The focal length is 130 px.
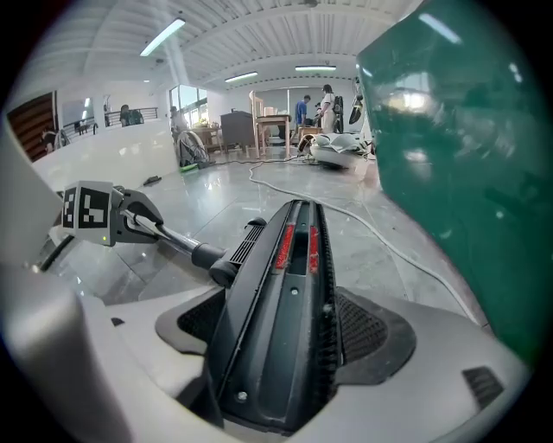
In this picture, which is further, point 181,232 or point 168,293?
point 181,232

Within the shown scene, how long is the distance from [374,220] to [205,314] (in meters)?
0.375

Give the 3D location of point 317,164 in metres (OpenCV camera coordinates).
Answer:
(0.297, -0.438, 0.907)

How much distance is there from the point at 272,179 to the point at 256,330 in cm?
58.8

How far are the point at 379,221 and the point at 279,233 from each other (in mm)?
301

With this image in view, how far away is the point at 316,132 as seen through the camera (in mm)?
2314

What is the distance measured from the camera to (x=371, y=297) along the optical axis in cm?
14.1

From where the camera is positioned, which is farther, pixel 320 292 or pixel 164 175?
pixel 164 175

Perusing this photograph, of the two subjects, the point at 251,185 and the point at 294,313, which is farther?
the point at 251,185

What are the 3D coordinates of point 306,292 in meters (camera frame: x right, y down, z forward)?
(0.021, 0.050, 0.087)

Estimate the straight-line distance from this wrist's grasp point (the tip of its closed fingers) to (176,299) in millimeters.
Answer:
152

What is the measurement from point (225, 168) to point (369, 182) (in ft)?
3.216

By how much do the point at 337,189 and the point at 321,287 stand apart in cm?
46.7

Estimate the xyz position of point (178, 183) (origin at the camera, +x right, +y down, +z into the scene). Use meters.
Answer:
(-0.620, -0.246, 0.681)

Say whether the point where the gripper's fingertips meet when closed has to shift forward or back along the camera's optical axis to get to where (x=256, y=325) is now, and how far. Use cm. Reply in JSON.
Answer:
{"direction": "back", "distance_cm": 3.8}

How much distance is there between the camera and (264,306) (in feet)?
0.258

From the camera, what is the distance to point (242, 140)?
7.043 ft

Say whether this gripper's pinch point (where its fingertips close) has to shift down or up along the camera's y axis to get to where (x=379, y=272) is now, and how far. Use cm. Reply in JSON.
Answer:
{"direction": "down", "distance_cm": 2.5}

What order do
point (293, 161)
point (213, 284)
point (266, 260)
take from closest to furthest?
point (266, 260) < point (213, 284) < point (293, 161)

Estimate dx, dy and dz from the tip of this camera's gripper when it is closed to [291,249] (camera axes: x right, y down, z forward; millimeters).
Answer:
(20, -29, 11)

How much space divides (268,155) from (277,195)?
130.8 centimetres

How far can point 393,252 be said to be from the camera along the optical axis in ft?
0.653

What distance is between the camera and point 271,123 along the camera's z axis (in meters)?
1.153

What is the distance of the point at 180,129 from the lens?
3.866 ft

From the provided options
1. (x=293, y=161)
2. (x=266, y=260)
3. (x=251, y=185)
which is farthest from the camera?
(x=293, y=161)

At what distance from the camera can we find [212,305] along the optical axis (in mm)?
77

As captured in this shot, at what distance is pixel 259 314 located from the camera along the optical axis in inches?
2.92
